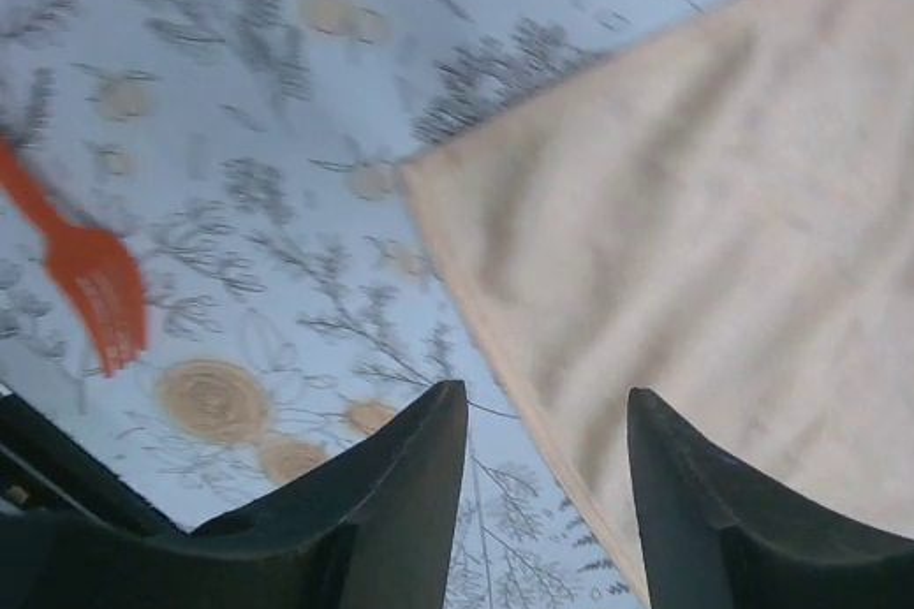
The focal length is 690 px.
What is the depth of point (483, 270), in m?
0.224
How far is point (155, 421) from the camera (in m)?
0.249
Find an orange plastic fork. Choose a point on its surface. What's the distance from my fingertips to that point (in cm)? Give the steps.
Where the fingertips would meet: pixel (543, 403), depth ~ 14.9 cm
Orange plastic fork: pixel (88, 261), depth ~ 20.1 cm
Forward = object depth - fingertip depth = 20.1 - 14.9 = 5.2 cm
Right of the fingertips ~ -13.4 cm
Down from the fingertips ~ -3.5 cm
Distance = sqrt(forward**2 + right**2 + down**2) = sqrt(5.2**2 + (-13.4)**2 + (-3.5)**2) = 14.8 cm
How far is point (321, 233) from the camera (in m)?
0.213
